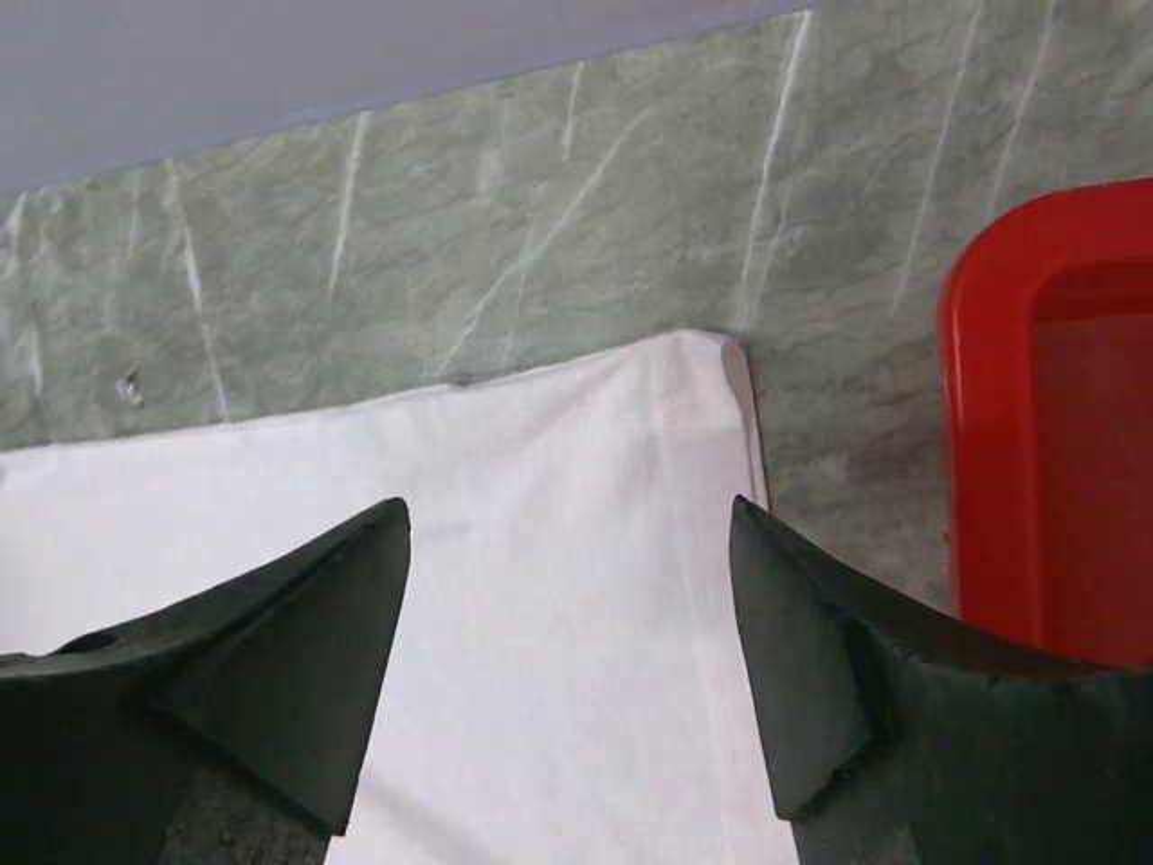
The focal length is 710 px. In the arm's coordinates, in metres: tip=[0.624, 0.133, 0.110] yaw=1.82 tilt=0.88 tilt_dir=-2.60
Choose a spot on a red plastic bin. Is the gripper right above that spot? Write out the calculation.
Red plastic bin: pixel (1027, 283)
Where the gripper would land: (660, 477)
Offset right in the picture ≈ 0.086 m
Offset up in the picture ≈ 0.045 m
Picture right, in the arm's axes = (cos(yaw), sin(yaw)) = (cos(1.82), sin(1.82)) = (-0.247, 0.969)
Picture up, in the arm's axes = (-sin(yaw), cos(yaw)) = (-0.969, -0.247)
Move = offset right × picture right + offset up × picture up = 0.086 × (-0.247, 0.969) + 0.045 × (-0.969, -0.247) = (-0.065, 0.072) m
Goal = tip + move = (0.624, 0.133) + (-0.065, 0.072) = (0.559, 0.205) m
Distance to move = √((-0.065)² + 0.072²) = 0.097 m
Lined up (within 0.02 m)? 0.097 ≥ 0.02, so no
